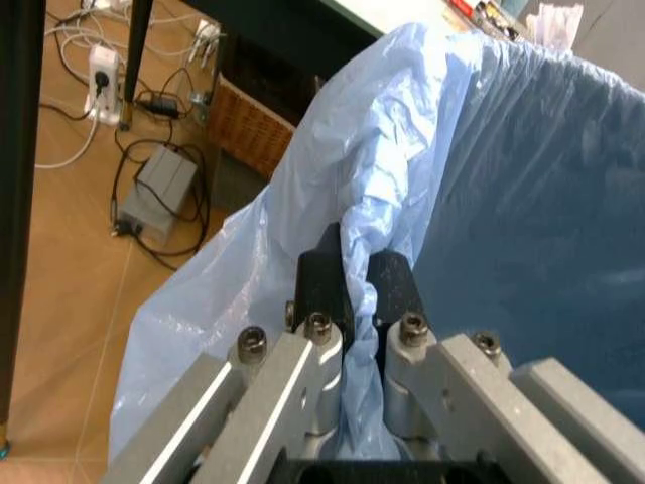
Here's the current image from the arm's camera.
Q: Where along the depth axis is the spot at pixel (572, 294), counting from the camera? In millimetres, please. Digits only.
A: 206
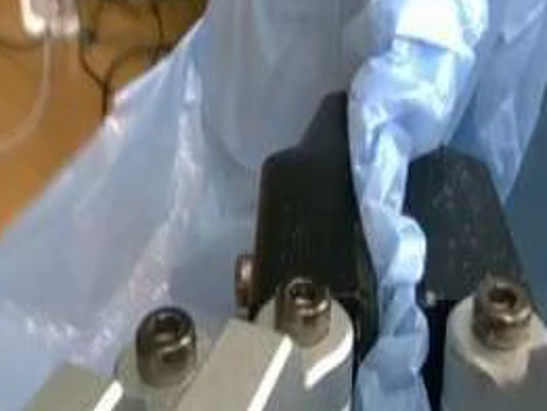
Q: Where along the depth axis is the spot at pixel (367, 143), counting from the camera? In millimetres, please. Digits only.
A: 99
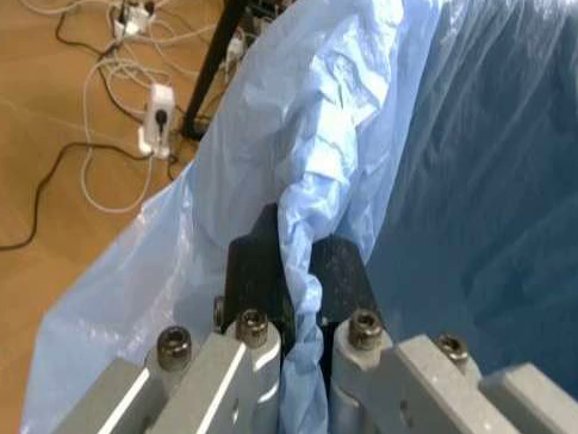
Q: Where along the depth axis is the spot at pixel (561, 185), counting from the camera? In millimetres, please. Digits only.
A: 197
